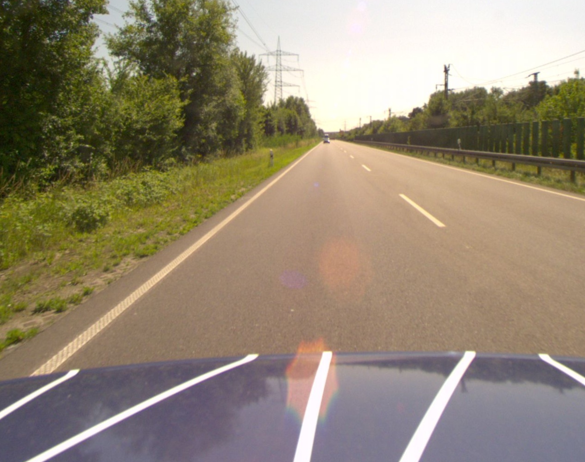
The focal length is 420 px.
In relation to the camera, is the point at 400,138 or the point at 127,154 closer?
the point at 127,154

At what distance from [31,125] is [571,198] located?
1374 centimetres

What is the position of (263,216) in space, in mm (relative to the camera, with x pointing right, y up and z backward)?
(-575, 350, -9357)

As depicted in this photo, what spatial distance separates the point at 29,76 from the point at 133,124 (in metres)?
5.50

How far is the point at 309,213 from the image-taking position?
30.8 feet

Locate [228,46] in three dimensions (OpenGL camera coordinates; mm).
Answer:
(-4102, 11844, -26012)

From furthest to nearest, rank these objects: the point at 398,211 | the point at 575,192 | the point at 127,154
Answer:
the point at 127,154
the point at 575,192
the point at 398,211

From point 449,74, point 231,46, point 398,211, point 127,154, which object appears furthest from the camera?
point 449,74

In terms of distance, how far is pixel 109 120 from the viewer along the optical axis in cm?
1403

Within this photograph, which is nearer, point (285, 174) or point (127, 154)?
point (127, 154)

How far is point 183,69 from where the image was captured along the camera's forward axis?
22.9m

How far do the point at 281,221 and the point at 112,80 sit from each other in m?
10.1

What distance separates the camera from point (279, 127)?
2428 inches

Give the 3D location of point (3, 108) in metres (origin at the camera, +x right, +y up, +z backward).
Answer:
(-8.16, 3.52, -12.32)

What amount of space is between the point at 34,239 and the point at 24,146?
5303 millimetres

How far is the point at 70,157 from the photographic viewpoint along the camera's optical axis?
12988mm

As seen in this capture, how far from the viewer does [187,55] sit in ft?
73.1

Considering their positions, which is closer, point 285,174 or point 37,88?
point 37,88

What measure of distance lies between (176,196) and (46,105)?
3.98m

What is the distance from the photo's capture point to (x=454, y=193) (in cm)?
1152

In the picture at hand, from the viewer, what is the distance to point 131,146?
63.1 ft

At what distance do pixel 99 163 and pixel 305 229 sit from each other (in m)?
8.94

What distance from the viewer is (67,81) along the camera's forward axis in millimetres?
11969
